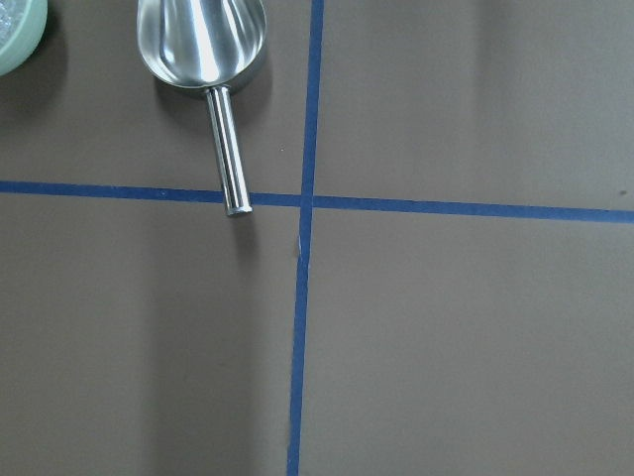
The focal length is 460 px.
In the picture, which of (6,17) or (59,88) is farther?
(59,88)

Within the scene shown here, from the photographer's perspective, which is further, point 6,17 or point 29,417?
point 29,417

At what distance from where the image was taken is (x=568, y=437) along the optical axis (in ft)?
1.235

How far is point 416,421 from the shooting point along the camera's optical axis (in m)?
0.377

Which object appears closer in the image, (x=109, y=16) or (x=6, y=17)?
(x=6, y=17)

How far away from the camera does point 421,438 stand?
14.86 inches

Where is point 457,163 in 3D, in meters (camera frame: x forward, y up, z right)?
(0.377, 0.060, 0.114)

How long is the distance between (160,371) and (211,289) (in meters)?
0.080

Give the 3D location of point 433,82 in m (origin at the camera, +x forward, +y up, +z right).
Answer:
(0.377, 0.126, 0.095)

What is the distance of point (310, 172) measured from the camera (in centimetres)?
37.7

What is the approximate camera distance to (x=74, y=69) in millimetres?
379

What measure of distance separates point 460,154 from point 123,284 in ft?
0.977

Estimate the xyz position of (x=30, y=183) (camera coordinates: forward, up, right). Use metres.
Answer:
(0.380, 0.044, -0.239)

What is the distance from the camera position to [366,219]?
37.7 cm

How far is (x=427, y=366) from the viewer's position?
0.377 meters

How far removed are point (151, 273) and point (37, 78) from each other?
0.187m

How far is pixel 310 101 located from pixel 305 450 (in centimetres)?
28.8

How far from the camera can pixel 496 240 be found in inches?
14.83

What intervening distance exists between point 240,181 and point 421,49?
189mm

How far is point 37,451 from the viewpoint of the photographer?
1.247 feet

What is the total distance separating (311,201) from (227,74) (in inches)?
4.67
